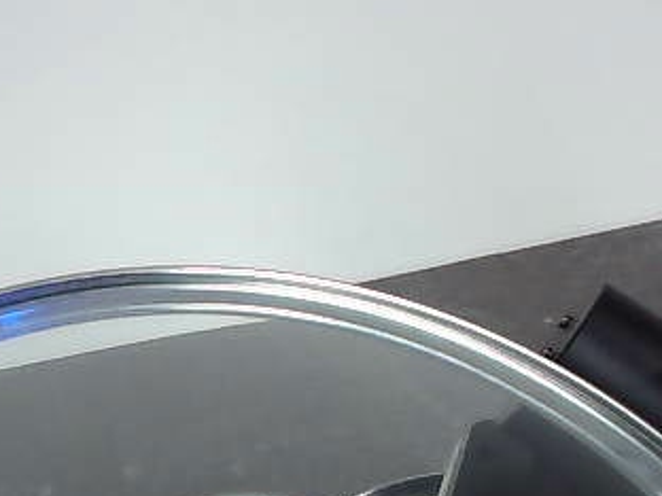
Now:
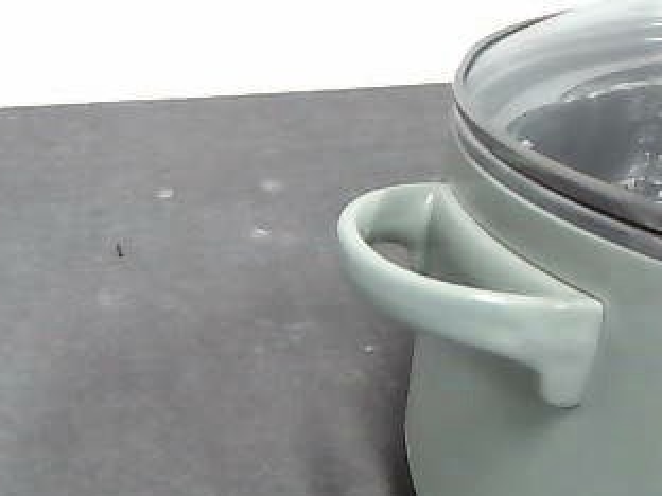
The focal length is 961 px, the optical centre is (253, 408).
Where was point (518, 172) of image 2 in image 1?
out of view
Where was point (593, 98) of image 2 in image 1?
out of view
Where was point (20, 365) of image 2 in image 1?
out of view
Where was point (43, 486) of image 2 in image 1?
out of view
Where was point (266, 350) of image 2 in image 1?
out of view
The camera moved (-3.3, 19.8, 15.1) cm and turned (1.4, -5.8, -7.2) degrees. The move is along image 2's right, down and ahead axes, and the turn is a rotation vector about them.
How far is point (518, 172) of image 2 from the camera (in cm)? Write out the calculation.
Same point in image 1: out of view, so can't triangulate
Depth by eye ≈ 20.8 cm
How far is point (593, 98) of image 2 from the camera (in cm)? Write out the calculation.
Same point in image 1: out of view, so can't triangulate
Depth by eye ≈ 30.9 cm
